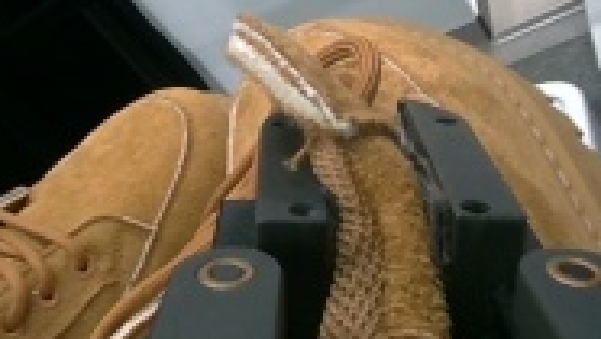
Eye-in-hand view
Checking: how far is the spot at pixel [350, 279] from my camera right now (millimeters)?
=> 81 mm
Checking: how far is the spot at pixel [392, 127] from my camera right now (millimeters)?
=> 98 mm
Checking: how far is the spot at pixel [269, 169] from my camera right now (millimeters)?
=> 89 mm
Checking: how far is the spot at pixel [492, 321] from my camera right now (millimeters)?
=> 78 mm
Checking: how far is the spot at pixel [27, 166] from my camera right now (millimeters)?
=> 1439 mm
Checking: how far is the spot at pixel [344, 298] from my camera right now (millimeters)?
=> 80 mm
